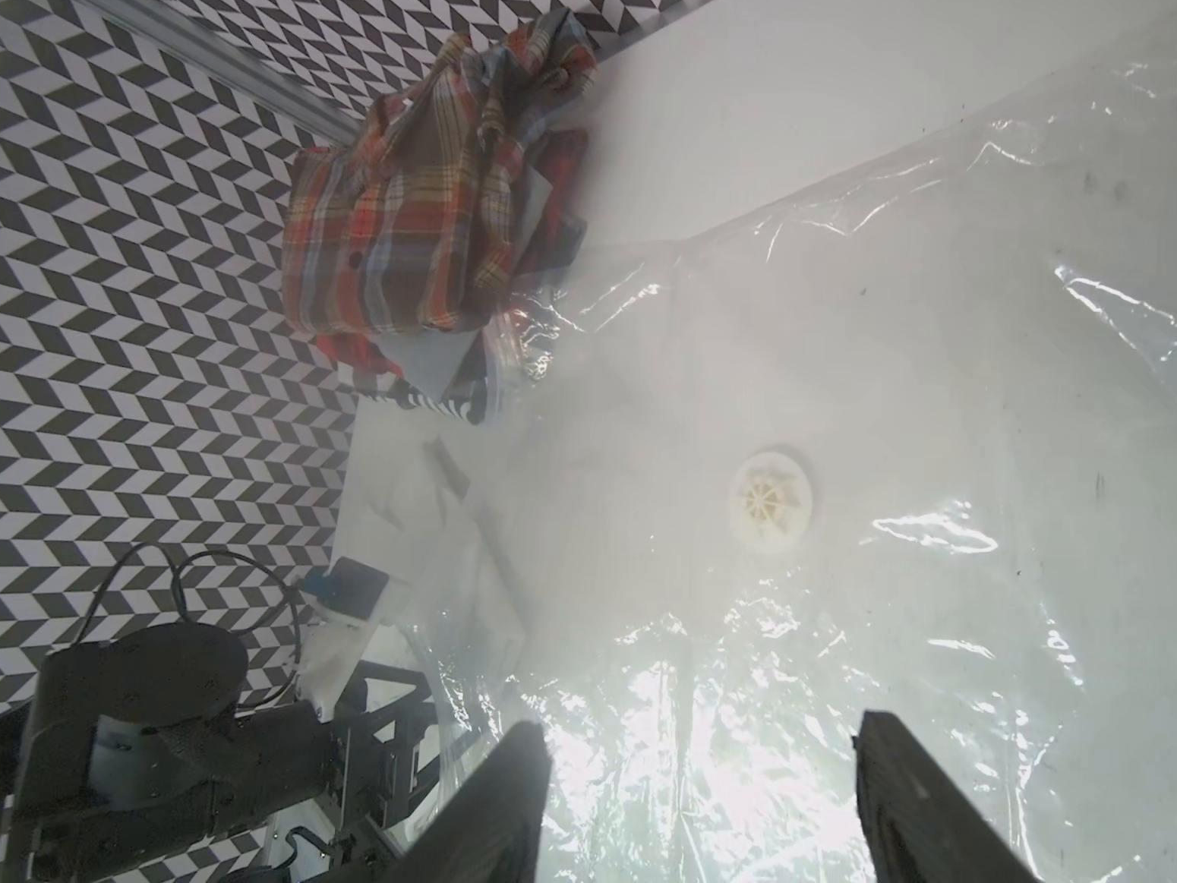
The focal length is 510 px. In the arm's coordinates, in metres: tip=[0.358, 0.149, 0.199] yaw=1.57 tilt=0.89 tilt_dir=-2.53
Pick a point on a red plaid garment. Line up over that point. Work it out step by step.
Red plaid garment: pixel (402, 216)
Where the gripper would land: (876, 627)
Offset right in the image ≈ -0.284 m
Offset up in the image ≈ 0.263 m
Image right, in the arm's axes = (cos(yaw), sin(yaw)) = (cos(1.57), sin(1.57)) = (0.001, 1.000)
Image up, in the arm's axes = (-sin(yaw), cos(yaw)) = (-1.000, 0.001)
Move = offset right · image right + offset up · image up = -0.284 · (0.001, 1.000) + 0.263 · (-1.000, 0.001) = (-0.263, -0.284) m
Target = tip + move = (0.358, 0.149) + (-0.263, -0.284) = (0.095, -0.135) m
Distance to move = √((-0.263)² + (-0.284)²) = 0.387 m
Already lined up (within 0.02 m)? 0.387 ≥ 0.02, so no
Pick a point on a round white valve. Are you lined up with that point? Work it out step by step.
Round white valve: pixel (771, 498)
Where the gripper would land: (876, 627)
Offset right in the image ≈ -0.050 m
Offset up in the image ≈ 0.062 m
Image right, in the arm's axes = (cos(yaw), sin(yaw)) = (cos(1.57), sin(1.57)) = (0.001, 1.000)
Image up, in the arm's axes = (-sin(yaw), cos(yaw)) = (-1.000, 0.001)
Move = offset right · image right + offset up · image up = -0.050 · (0.001, 1.000) + 0.062 · (-1.000, 0.001) = (-0.062, -0.050) m
Target = tip + move = (0.358, 0.149) + (-0.062, -0.050) = (0.296, 0.099) m
Distance to move = √((-0.062)² + (-0.050)²) = 0.080 m
Lined up (within 0.02 m)? 0.080 ≥ 0.02, so no
